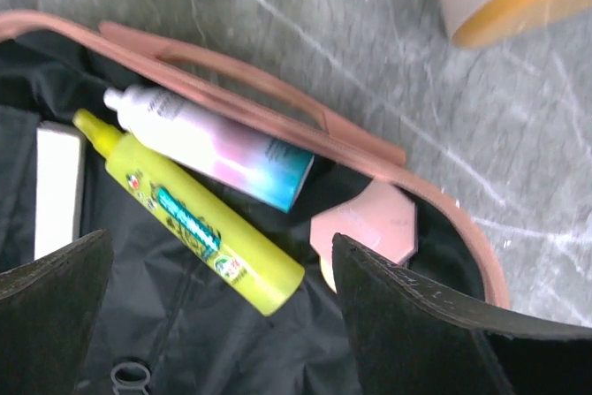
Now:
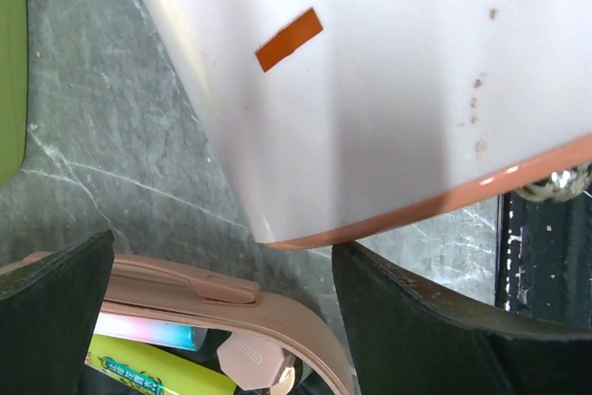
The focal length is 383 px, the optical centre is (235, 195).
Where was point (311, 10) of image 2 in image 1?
out of view
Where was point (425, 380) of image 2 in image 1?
on the gripper
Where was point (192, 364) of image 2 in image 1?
[258, 233]
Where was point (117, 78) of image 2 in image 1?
out of view
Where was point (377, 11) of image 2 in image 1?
out of view
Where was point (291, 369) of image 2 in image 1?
hidden
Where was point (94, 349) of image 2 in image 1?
[148, 173]
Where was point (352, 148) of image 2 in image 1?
out of view
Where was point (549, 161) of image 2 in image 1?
out of view
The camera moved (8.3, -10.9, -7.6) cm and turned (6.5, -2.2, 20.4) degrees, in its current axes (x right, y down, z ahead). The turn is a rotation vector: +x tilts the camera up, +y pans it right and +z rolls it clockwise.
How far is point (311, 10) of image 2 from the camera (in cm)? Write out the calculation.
Same point in image 1: out of view, so can't triangulate
Depth ≈ 9.7 cm
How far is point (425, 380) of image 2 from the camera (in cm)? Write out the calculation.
Same point in image 1: it moves with the camera, so can't triangulate
Depth ≈ 7.6 cm
